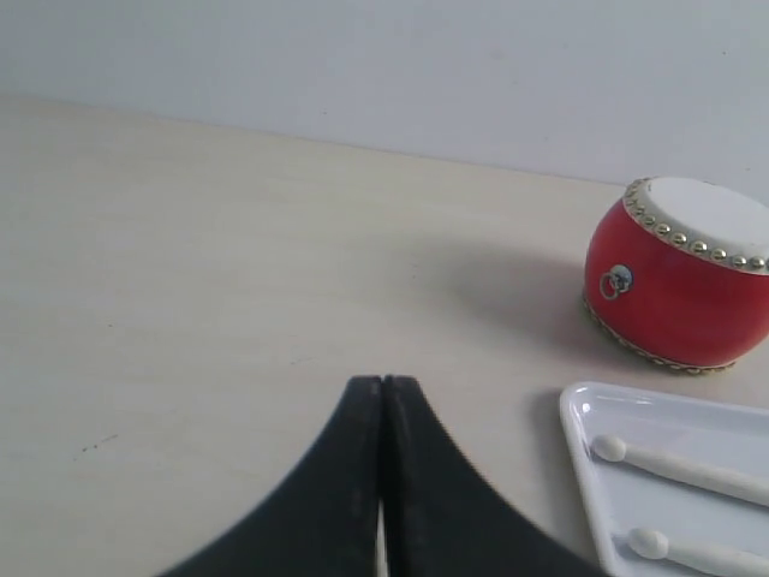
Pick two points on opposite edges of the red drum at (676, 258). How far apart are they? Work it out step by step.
Physical size ≈ 14.7 cm
Edge pixels: (676, 178), (676, 368)
Size in the image = 368 - 178 = 190 px
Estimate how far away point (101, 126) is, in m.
0.63
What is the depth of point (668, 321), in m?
0.42
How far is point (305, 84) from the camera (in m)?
0.67
